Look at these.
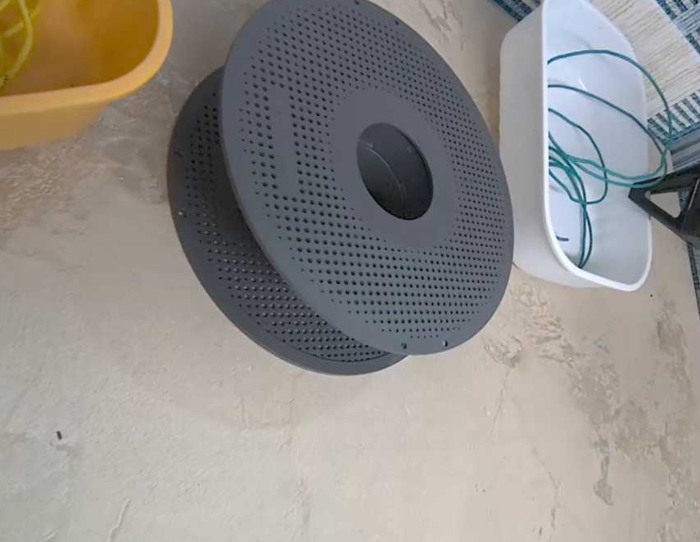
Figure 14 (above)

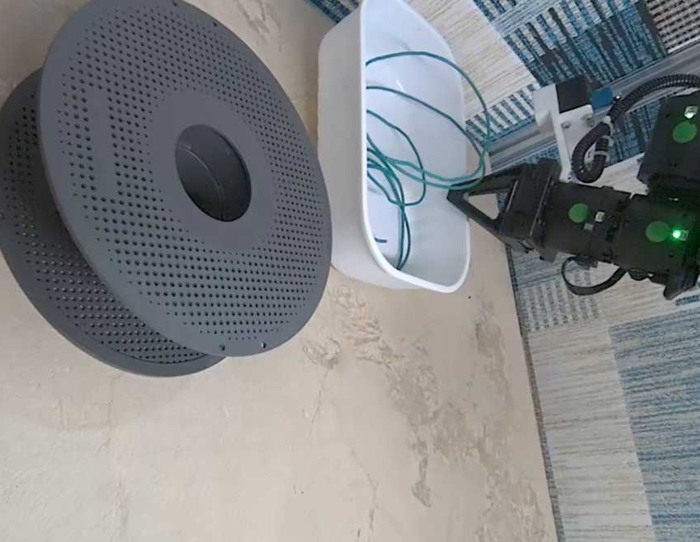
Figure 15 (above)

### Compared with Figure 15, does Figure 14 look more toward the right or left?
left

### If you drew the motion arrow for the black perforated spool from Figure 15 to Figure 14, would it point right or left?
right

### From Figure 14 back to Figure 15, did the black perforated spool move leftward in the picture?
yes

